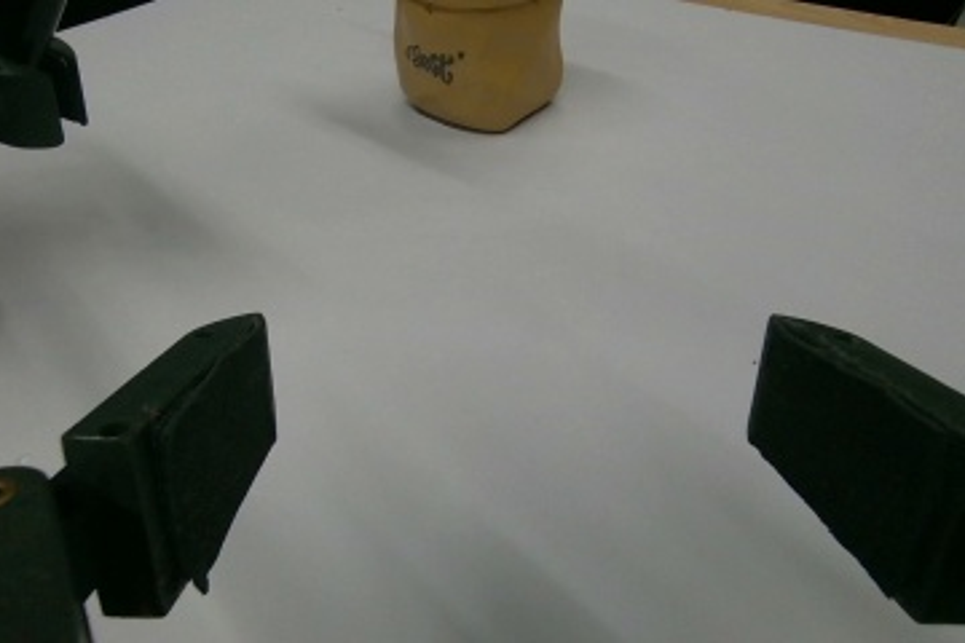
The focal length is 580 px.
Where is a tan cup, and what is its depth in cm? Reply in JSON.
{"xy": [478, 57], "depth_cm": 25.8}
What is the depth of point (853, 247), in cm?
20.9
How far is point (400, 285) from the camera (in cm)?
21.5
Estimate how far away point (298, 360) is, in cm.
19.3
